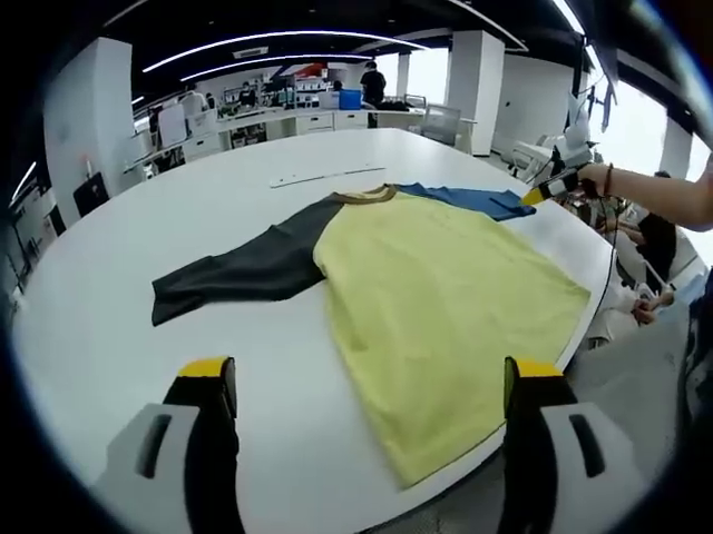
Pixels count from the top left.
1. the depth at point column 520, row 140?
~360.8 centimetres
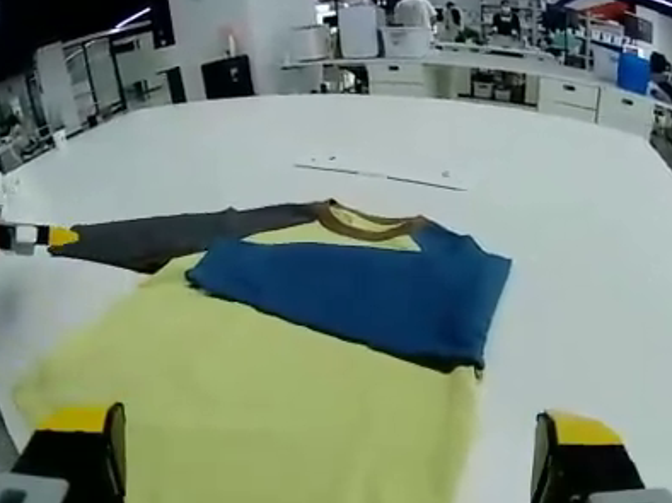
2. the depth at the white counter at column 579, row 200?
~44.2 centimetres
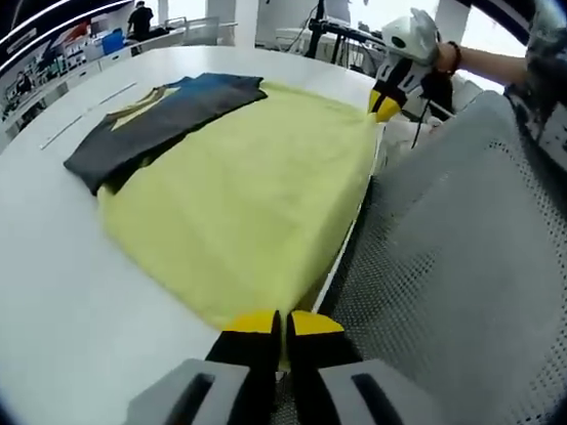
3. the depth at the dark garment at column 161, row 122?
~23.5 centimetres
